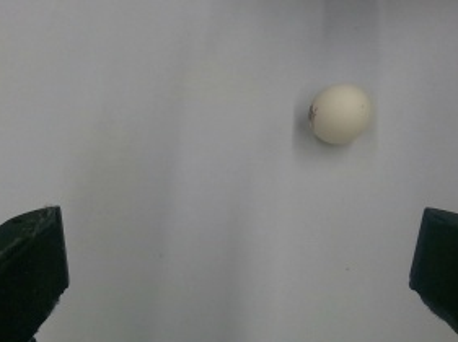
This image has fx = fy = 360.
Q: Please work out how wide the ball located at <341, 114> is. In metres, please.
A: 0.040m or so.
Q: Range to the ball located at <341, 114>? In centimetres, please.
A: Close to 22.6cm.
